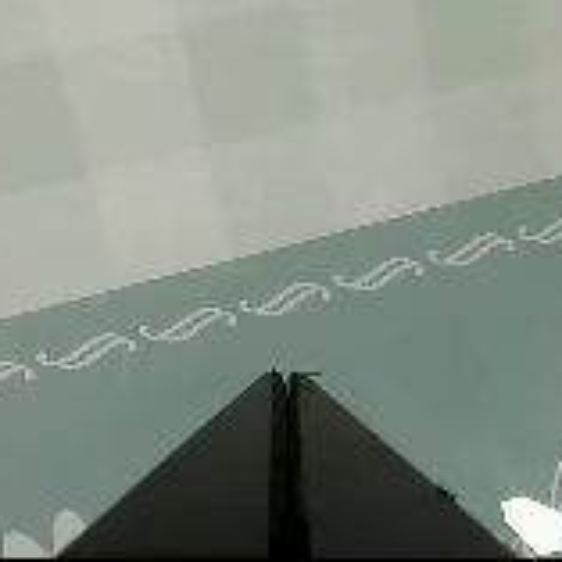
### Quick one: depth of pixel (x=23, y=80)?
0.274 metres.

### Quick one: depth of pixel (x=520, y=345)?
0.324 metres.

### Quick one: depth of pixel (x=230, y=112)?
0.288 metres.

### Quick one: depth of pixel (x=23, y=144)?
0.278 metres.

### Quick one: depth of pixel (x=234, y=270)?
0.299 metres.

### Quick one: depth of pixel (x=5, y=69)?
0.273 metres.

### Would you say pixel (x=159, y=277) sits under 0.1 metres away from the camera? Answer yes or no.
No.

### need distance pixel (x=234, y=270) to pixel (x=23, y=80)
0.092 metres.

